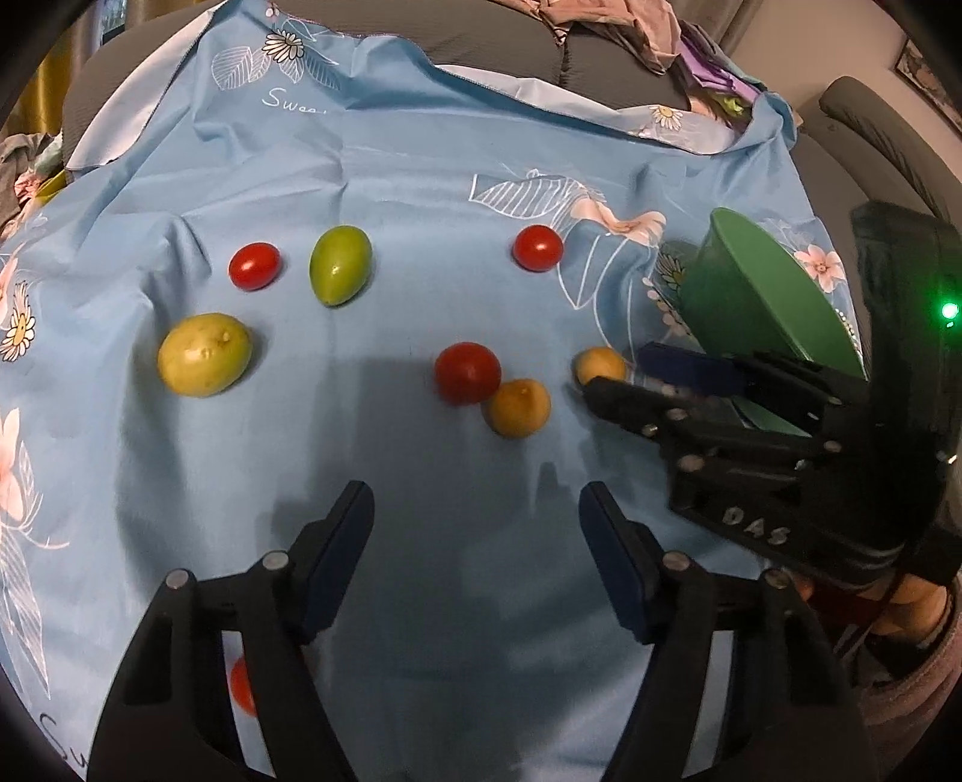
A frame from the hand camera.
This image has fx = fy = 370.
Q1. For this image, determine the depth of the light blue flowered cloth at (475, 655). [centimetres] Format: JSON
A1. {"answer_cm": 11.1}

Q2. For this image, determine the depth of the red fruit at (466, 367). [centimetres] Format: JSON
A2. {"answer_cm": 15.3}

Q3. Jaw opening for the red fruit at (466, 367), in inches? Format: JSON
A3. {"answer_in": 1.1}

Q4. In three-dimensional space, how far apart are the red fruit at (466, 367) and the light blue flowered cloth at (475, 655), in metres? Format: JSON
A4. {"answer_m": 0.115}

